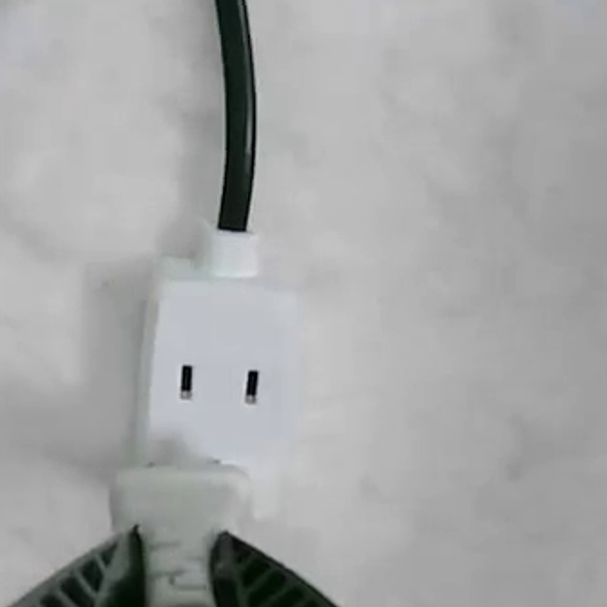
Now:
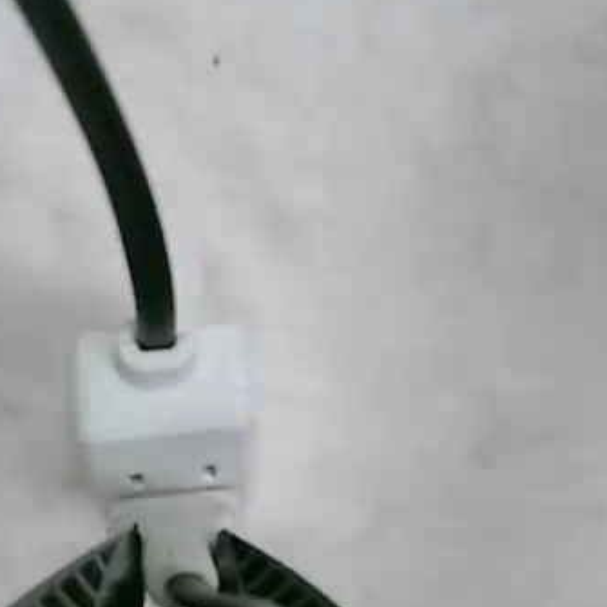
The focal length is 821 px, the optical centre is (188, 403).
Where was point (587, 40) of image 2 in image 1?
[591, 103]
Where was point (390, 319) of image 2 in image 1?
[418, 363]
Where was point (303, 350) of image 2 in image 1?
[339, 394]
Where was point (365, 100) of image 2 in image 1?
[387, 171]
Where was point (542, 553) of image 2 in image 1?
[569, 560]
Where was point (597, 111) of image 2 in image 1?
[602, 165]
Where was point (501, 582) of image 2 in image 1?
[531, 588]
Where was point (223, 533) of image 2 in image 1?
on the gripper
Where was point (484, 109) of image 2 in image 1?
[498, 171]
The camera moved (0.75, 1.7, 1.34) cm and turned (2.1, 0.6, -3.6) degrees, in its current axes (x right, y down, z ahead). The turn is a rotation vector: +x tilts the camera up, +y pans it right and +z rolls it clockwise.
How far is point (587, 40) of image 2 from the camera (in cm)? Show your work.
Match in image 1: (591, 103)
Lens distortion: small
Without the rotation = (591, 103) rotated by (-2.1, -0.6, 3.6) degrees = (592, 163)
Disparity in y = 163 - 40 = 123 px
Pixels from centre = 163 - 403 = -240 px
Depth = (focal length × move down - pixels from centre × move ahead) / disparity = (821 × 1.7 - (-240) × 1.34) / 123 = (1395.7 - (-321.6)) / 123 = 1717.3 / 123 = 14.0 cm
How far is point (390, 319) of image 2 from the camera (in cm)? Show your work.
Match in image 1: (418, 363)
Lens distortion: small
Without the rotation = (418, 363) rotated by (-2.1, -0.6, 3.6) degrees = (410, 407)
Disparity in y = 407 - 319 = 88 px
Pixels from centre = 407 - 403 = 4 px
Depth = (focal length × move down - pixels from centre × move ahead) / disparity = (821 × 1.7 - 4 × 1.34) / 88 = (1395.7 - 5.36) / 88 = 1390.34 / 88 = 15.8 cm
